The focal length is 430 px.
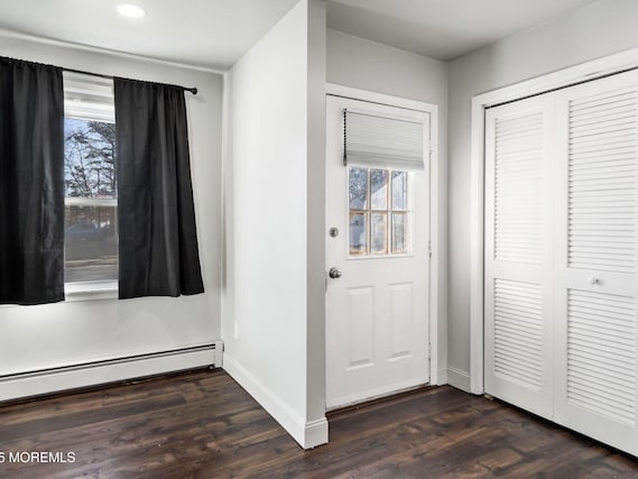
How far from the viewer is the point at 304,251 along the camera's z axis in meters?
2.37

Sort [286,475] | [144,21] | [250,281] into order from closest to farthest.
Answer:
[286,475] → [144,21] → [250,281]

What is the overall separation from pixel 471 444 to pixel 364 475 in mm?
682

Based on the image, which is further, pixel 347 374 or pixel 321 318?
pixel 347 374

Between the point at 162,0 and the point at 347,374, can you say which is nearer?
the point at 162,0

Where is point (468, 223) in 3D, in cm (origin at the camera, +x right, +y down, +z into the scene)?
(109, -11, 313)

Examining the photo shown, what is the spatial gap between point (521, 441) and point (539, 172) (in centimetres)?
160

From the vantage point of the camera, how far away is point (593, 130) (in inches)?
94.5

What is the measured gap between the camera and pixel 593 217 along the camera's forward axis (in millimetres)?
2404

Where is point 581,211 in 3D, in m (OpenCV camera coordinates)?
(1.51, -0.16, 2.46)

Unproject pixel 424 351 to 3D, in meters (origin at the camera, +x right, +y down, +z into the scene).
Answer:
(0.78, 0.83, 3.20)

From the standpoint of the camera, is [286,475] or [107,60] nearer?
[286,475]

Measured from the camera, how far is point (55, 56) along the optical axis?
9.90ft

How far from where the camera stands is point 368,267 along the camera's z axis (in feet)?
9.68

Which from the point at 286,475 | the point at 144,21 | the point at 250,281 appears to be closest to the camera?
the point at 286,475

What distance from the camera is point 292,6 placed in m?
2.43

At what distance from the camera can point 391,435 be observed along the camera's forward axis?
8.15ft

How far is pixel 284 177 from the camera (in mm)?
2609

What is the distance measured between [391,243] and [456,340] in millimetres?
903

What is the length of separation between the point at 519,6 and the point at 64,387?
3.82 metres

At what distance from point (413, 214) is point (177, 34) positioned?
2015 mm

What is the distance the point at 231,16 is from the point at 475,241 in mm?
2164

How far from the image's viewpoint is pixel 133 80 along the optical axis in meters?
3.23
